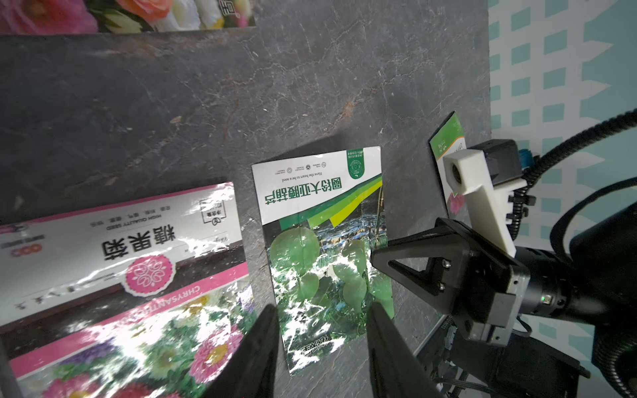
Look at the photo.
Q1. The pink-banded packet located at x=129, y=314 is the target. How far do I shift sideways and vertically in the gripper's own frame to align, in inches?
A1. left: 4.4 in, down: 1.1 in

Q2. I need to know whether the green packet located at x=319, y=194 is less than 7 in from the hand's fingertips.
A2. yes

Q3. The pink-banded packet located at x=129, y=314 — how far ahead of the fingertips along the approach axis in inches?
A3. 0.9 in

